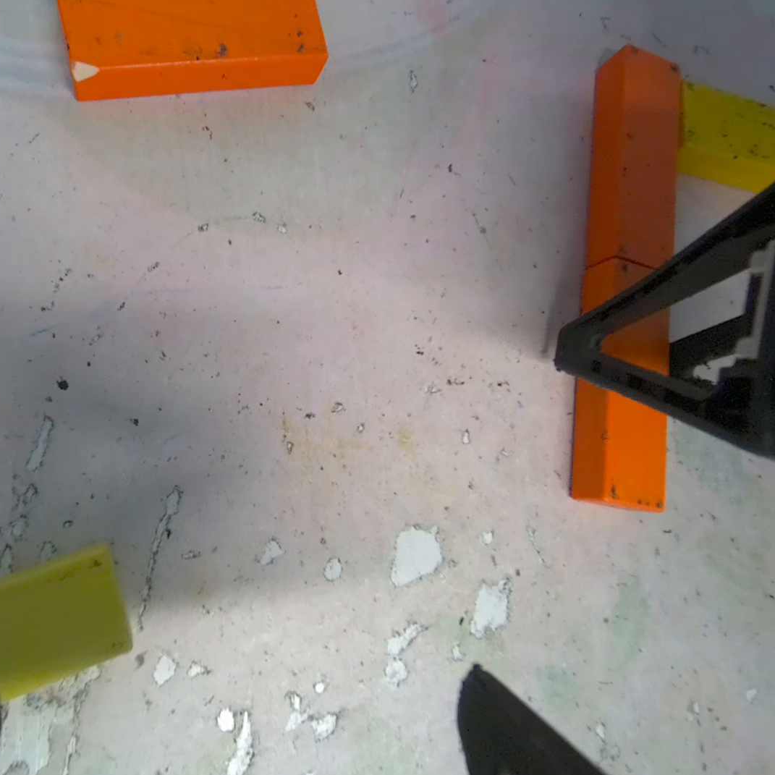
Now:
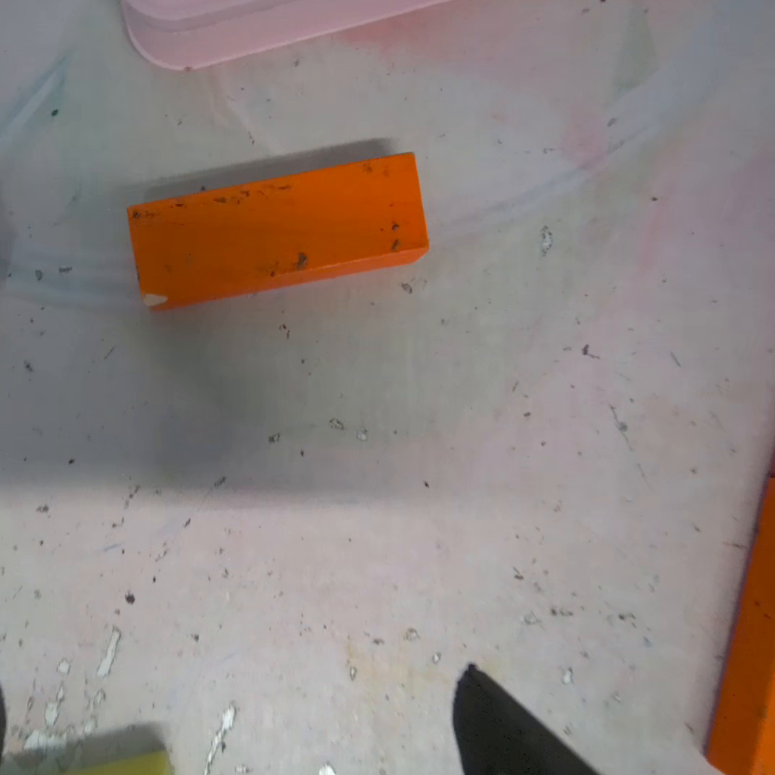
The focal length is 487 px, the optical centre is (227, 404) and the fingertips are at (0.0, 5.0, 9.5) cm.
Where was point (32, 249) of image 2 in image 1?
out of view
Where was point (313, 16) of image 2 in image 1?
out of view
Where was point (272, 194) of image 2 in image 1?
out of view
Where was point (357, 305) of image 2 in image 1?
[270, 115]
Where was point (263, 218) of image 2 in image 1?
[186, 10]
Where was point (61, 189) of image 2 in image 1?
out of view
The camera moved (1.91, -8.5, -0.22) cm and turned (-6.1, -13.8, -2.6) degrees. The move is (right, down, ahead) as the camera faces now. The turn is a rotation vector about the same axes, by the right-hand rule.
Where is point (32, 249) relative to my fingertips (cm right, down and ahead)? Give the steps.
Match in image 1: out of view, so can't triangulate
Depth ≈ 16.3 cm
Right of the camera ≈ -6.5 cm
Down from the camera ≈ -4.9 cm
Offset = (right, down, depth) − fingertips = (-6.5, -4.9, 16.3) − (0.0, 5.0, 9.5) = (-6.5, -9.9, 6.8) cm
Between the fingers? no
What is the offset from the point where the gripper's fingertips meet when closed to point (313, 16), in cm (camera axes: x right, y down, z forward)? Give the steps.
Match in image 1: out of view, so can't triangulate
Depth ≈ 14.5 cm
Right of the camera ≈ 2.6 cm
Down from the camera ≈ -10.8 cm
Offset = (right, down, depth) − fingertips = (2.6, -10.8, 14.5) − (0.0, 5.0, 9.5) = (2.6, -15.8, 5.0) cm
Between the fingers? no
